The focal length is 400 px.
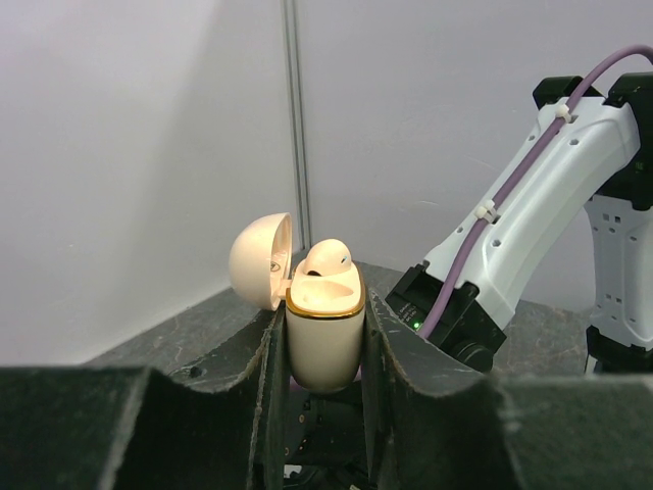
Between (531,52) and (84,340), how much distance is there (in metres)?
0.95

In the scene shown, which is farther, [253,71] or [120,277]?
[253,71]

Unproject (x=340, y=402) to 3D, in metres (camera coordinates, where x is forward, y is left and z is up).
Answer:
(0.244, -0.005, -0.096)

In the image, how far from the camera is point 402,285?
0.30 m

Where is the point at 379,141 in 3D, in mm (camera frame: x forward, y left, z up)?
(938, -110, 247)

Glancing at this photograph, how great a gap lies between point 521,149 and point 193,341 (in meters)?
0.63

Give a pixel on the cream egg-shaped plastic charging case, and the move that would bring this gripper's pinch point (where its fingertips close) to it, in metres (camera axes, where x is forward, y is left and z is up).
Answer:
(324, 338), offset (-0.046, 0.000, -0.005)

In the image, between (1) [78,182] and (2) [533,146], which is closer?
(2) [533,146]

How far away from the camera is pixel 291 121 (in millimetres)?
1044

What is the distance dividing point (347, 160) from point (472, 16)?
409mm

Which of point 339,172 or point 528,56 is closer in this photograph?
point 528,56

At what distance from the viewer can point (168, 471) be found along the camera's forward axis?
0.131ft

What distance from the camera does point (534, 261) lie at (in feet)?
0.94

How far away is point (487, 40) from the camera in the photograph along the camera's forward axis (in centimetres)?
73.9

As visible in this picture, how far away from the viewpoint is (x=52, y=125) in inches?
24.18

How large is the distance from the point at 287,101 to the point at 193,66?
0.922 ft

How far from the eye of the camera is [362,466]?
26.7 cm

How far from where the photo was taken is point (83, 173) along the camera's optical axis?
0.66 metres
